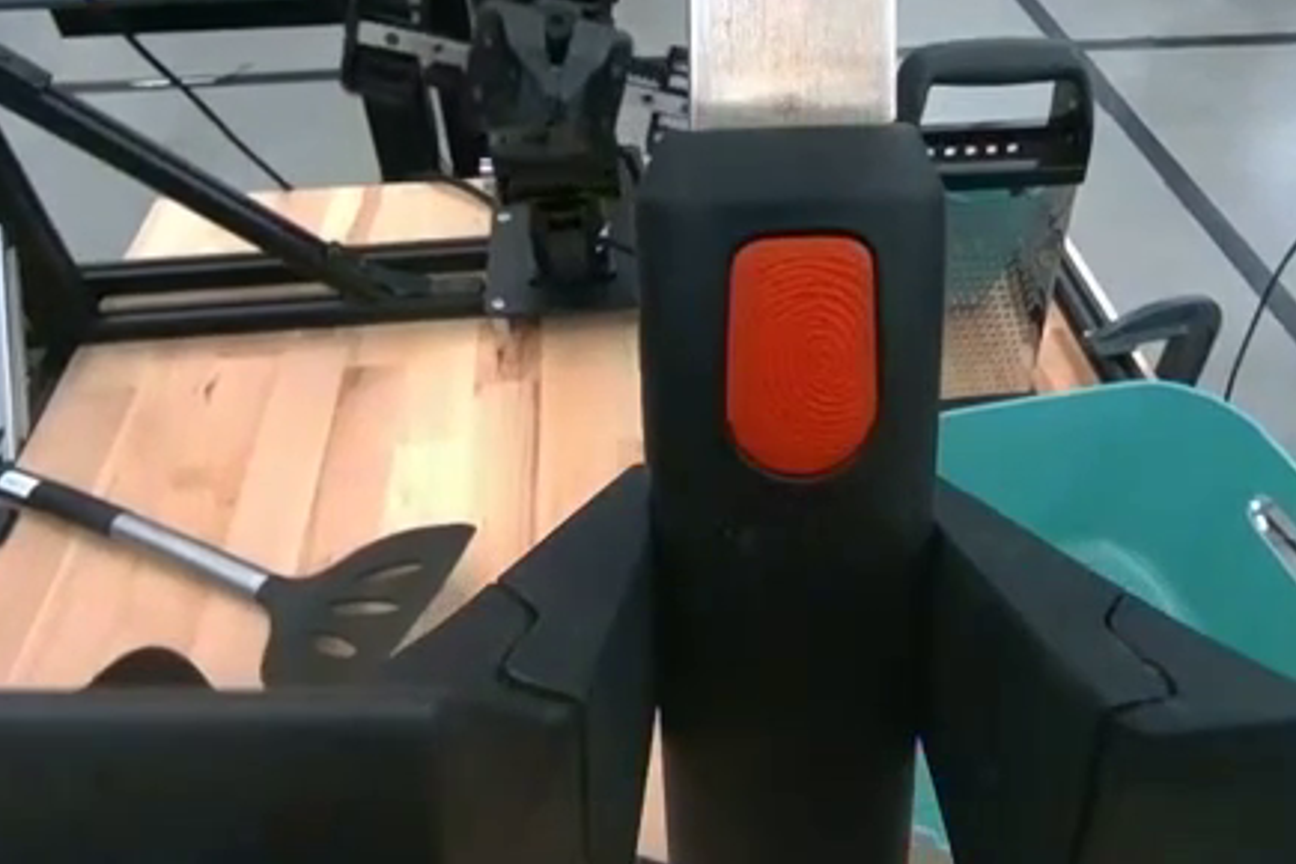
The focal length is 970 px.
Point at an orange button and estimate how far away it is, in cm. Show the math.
Pixel: (802, 323)
Opposite edges: (802, 236), (802, 475)
Apparent size = 475 - 236 = 239 px
Actual size ≈ 2.0 cm
Depth = focal length × actual size / apparent size = 970 × 2.0 / 239 = 8.1 cm
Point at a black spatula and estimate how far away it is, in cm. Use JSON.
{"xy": [344, 609], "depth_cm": 51.8}
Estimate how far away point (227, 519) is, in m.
0.58
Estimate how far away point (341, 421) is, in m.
0.64
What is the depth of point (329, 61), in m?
2.84
